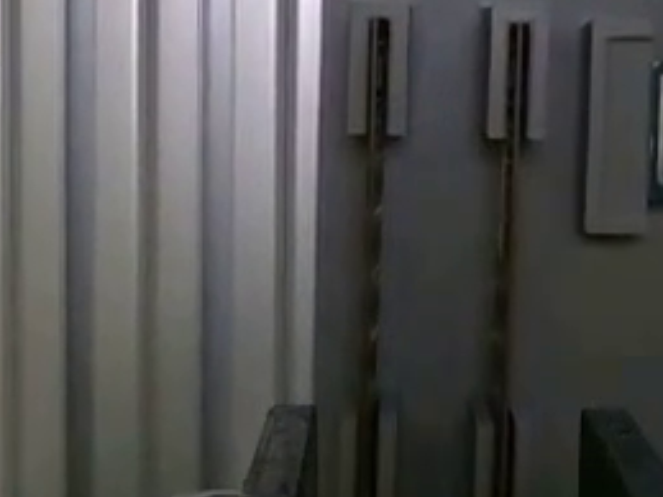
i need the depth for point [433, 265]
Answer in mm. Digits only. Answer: 282
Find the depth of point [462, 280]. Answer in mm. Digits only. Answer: 283
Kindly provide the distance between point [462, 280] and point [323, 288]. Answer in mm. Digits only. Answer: 39
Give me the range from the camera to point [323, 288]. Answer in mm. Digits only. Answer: 287
